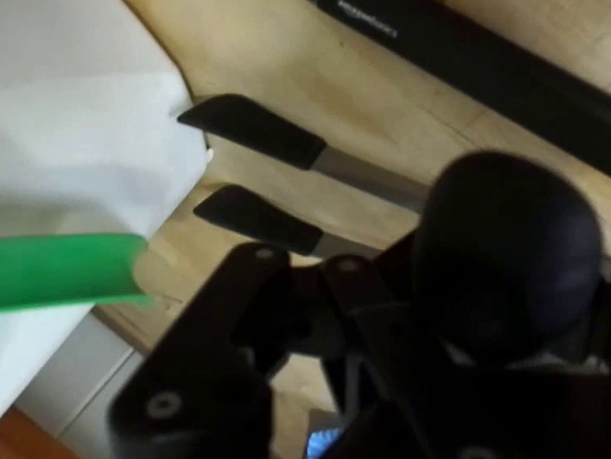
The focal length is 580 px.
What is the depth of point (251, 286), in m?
0.115
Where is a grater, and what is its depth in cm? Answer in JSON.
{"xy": [504, 235], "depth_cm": 11.0}
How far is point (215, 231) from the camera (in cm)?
39.1
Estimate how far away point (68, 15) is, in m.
0.278
